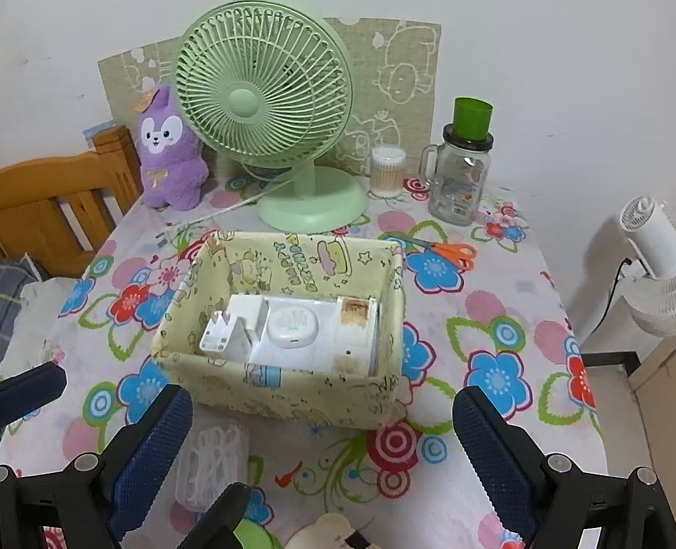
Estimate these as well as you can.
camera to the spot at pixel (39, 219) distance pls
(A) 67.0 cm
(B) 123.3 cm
(A)
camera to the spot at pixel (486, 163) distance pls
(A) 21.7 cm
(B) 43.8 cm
(B)
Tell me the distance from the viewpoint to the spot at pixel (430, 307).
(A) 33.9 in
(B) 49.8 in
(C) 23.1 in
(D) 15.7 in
(D)
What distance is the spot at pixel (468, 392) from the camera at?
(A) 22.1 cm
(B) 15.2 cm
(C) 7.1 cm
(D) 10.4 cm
(D)
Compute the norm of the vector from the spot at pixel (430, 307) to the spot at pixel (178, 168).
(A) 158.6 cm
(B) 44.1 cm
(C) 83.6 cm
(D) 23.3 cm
(B)
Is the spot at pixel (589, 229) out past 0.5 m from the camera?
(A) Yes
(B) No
(A)
